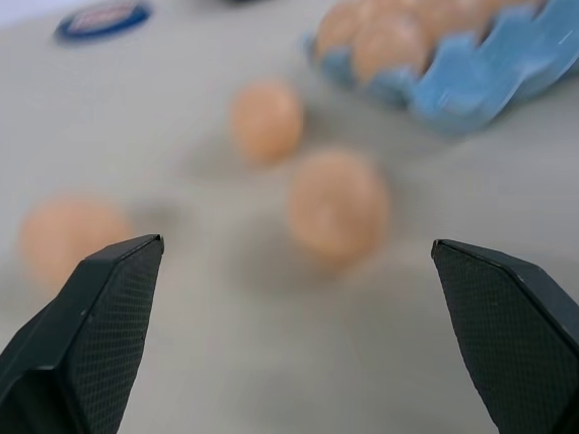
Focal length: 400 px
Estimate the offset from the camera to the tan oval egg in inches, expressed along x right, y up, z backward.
(-0.1, 2.3, -8.1)
